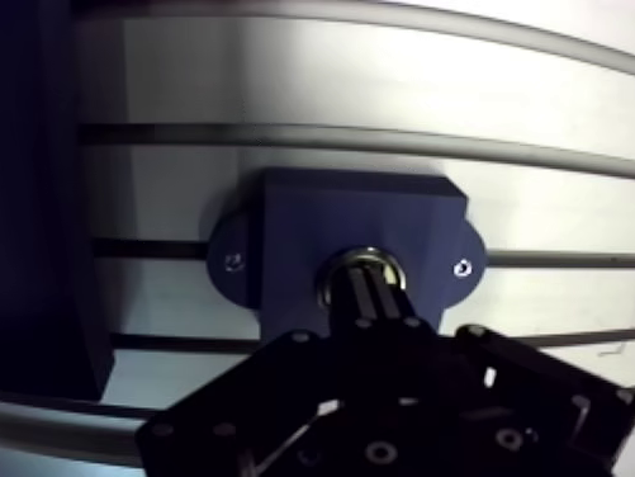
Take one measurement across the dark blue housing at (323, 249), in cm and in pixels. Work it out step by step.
Physical span ≈ 11.3 cm
Opposite edges: (207, 259), (480, 237)
Span in pixels = √((480 - 207)² + (259 - 237)²) = 274 px
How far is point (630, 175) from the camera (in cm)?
19.3
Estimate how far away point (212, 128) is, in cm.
18.5
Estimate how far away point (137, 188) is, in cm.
18.9
